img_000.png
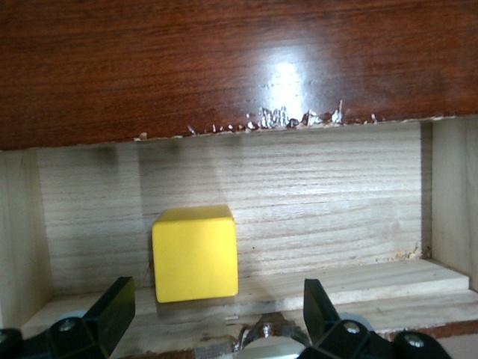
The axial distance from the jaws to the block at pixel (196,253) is 0.8 cm.
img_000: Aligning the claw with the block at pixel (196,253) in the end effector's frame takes 1.5 cm to the left and 1.6 cm up.
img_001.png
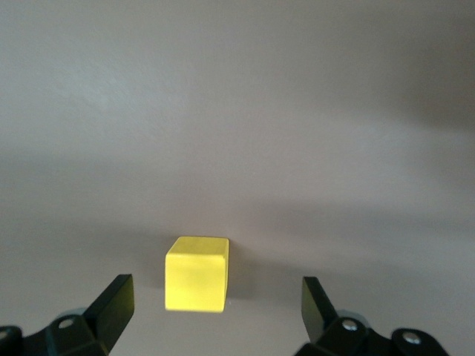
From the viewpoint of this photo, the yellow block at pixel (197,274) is 23.4 cm away.
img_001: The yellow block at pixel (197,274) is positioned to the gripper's left.
